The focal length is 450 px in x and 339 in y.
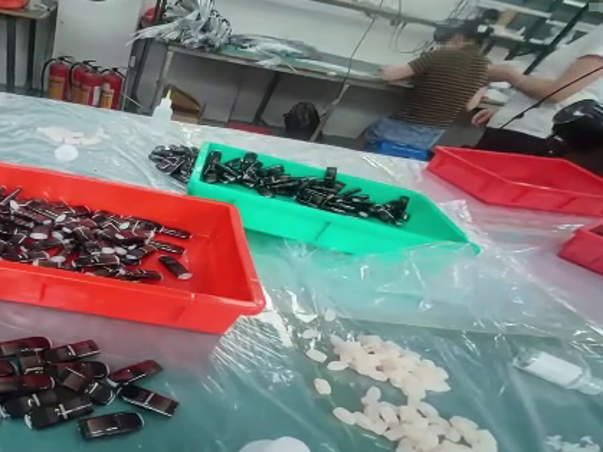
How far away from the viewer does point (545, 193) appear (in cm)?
113.1

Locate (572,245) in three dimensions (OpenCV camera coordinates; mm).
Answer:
(411, 56, 941)

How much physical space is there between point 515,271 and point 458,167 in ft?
1.457

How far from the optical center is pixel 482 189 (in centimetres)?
112.6

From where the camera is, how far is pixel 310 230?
0.618 metres

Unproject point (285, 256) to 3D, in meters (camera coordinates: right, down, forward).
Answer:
(-0.020, 0.049, 0.583)

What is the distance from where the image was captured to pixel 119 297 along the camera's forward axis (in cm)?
34.0

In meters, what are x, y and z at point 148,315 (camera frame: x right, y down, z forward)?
(-0.121, 0.097, 0.353)

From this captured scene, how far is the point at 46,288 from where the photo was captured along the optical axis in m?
0.320

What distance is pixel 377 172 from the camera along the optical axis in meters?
1.105

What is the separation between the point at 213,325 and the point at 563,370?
36.0 cm

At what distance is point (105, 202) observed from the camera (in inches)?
20.42

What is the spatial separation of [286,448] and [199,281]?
0.883 ft

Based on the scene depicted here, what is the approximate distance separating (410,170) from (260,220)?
2.253ft

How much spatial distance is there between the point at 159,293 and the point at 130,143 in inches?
22.01

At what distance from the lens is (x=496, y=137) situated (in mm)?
2126

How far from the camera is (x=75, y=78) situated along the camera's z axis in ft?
8.812
